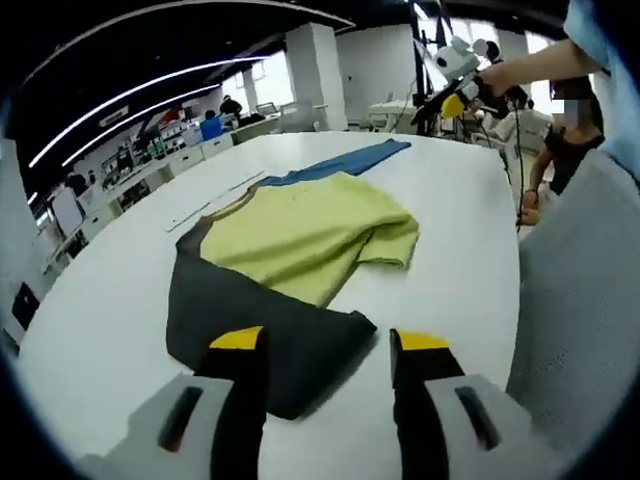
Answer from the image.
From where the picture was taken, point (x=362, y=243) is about 23.2 centimeters away.
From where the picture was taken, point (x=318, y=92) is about 357.7 centimeters away.
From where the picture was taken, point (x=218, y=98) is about 525.0 centimeters away.
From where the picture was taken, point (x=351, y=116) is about 452.4 centimeters away.
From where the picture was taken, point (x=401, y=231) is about 23.7 centimeters away.
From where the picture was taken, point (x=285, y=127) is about 264.3 centimeters away.
